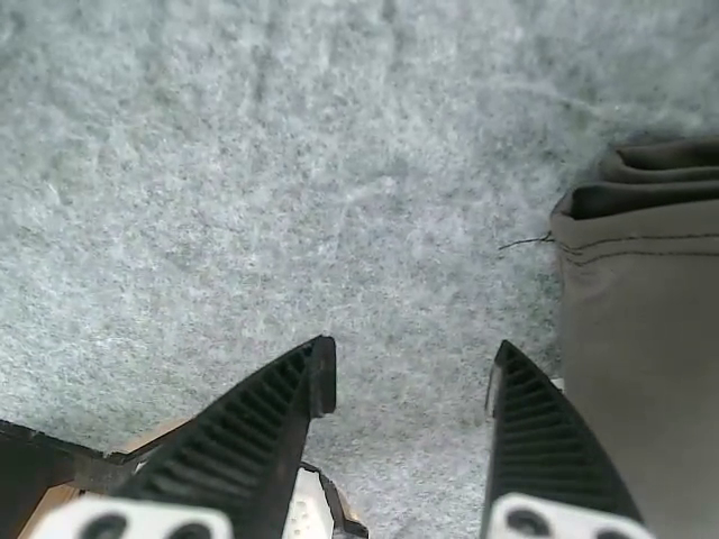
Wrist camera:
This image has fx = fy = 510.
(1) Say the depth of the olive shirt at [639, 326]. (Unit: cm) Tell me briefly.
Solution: I'd say 15.4 centimetres.
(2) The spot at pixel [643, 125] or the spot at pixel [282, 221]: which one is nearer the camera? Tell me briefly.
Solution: The spot at pixel [643, 125], I think.
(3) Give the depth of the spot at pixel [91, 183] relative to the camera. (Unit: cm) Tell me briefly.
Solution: Approximately 17.2 centimetres.
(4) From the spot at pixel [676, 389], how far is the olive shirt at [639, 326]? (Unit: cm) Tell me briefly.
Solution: About 2.4 centimetres apart.
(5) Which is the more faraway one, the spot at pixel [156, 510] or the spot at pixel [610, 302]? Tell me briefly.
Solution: It would be the spot at pixel [610, 302].
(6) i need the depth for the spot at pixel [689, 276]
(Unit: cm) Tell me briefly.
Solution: The depth is 14.2 centimetres.
